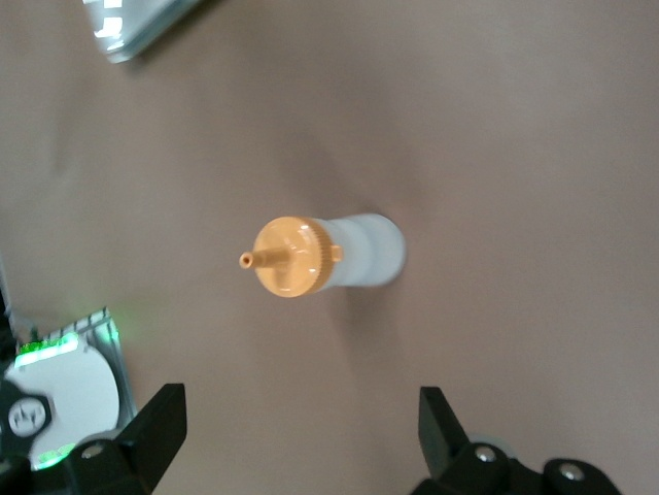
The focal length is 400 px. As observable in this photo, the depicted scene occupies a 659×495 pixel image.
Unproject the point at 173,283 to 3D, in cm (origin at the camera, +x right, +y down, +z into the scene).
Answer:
(-20.7, 4.4, 52.0)

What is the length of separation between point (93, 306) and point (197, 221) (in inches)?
9.87

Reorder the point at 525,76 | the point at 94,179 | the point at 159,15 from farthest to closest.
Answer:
the point at 94,179, the point at 159,15, the point at 525,76

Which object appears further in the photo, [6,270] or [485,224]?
[6,270]

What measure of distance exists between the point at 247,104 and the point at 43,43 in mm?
442

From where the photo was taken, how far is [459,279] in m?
0.358

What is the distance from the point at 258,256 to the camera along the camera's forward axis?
0.813 feet

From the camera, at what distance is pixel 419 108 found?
371mm

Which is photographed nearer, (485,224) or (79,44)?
(485,224)

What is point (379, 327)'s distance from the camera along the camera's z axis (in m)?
0.393

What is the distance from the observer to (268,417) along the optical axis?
45.5 centimetres

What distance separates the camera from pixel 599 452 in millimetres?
313

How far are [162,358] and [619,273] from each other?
1.707ft

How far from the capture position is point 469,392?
356 millimetres

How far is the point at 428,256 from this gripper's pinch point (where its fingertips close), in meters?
0.235

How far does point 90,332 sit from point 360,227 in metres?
0.498

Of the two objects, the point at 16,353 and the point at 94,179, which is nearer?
the point at 94,179

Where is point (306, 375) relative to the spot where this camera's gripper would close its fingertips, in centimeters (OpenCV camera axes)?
(-1.7, 7.7, 26.8)

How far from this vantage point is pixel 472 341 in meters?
0.354

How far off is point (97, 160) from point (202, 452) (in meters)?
0.438

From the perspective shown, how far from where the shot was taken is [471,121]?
0.351 meters

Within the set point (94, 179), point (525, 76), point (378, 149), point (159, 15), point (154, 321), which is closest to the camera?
point (525, 76)

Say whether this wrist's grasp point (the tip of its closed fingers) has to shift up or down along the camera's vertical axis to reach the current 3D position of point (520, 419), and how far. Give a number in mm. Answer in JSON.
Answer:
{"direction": "down", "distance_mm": 85}

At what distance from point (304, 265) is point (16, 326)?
0.715m

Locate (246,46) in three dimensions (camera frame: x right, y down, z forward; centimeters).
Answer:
(-9.9, -23.4, 45.9)

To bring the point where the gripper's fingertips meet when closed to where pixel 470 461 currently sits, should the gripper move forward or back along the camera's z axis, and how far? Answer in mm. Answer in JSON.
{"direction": "back", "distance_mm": 62}

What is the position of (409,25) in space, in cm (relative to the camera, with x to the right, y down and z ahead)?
(7.3, -21.1, 37.4)
